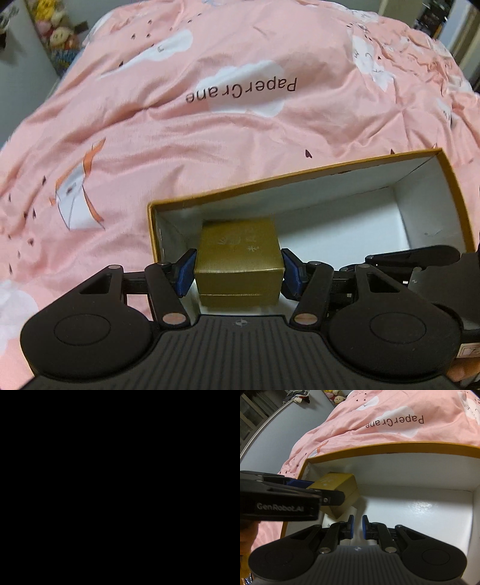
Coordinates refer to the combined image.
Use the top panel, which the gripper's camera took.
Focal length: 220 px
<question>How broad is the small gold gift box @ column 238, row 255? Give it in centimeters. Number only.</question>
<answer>5.3</answer>
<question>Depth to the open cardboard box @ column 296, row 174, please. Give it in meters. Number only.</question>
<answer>0.149</answer>
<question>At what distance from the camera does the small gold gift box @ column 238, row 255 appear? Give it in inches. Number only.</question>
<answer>5.3</answer>
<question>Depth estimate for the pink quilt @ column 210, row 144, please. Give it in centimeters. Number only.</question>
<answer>28.0</answer>
